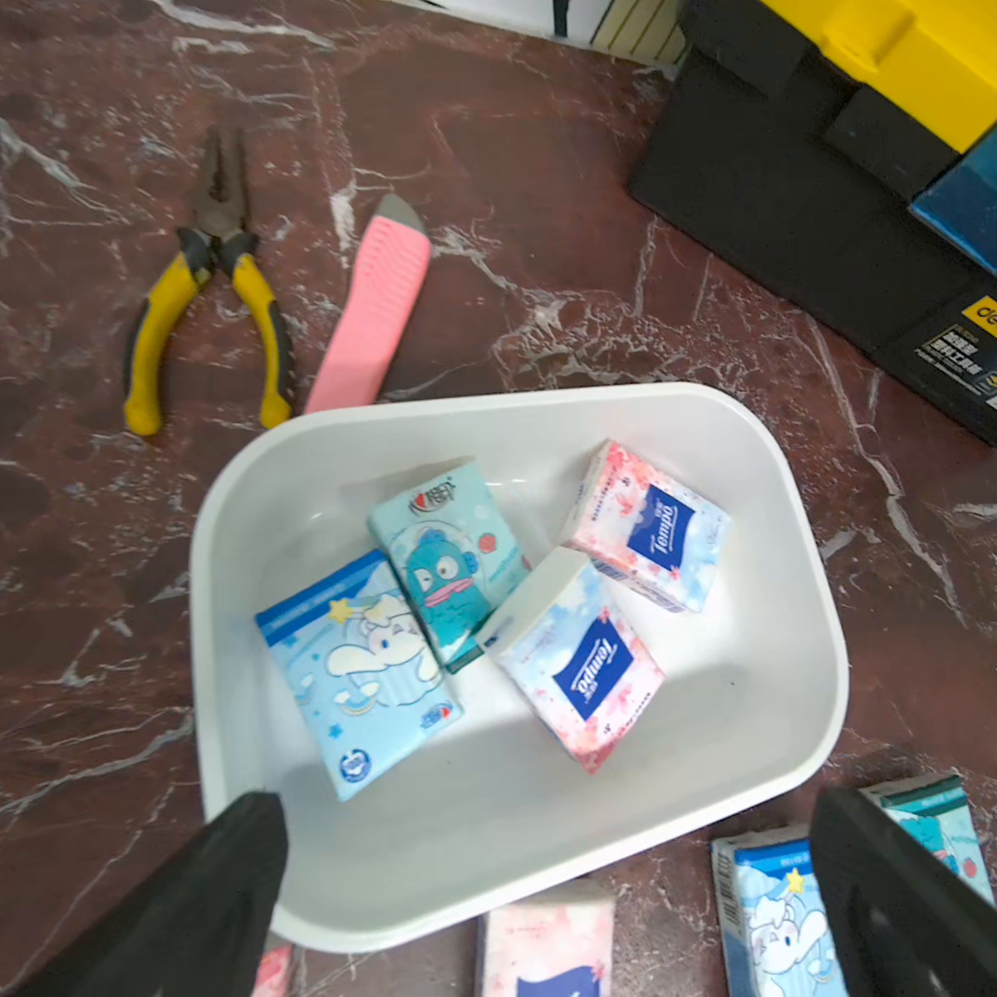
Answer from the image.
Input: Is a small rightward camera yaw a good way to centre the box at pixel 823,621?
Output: yes
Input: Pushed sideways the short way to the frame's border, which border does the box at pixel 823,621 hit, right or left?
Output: right
